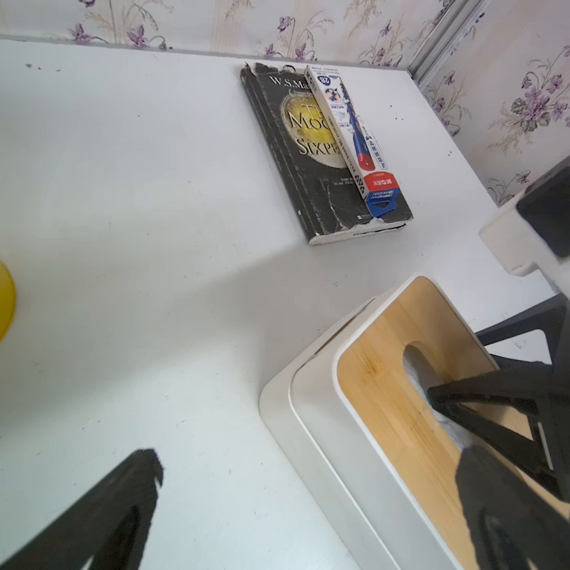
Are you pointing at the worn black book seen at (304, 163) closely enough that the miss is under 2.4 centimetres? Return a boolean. False
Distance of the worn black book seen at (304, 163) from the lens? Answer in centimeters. Approx. 34.9 centimetres.
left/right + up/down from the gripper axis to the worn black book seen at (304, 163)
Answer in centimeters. Left by 0.7 centimetres and up by 3.8 centimetres.
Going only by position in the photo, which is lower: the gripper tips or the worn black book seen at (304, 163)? The gripper tips.
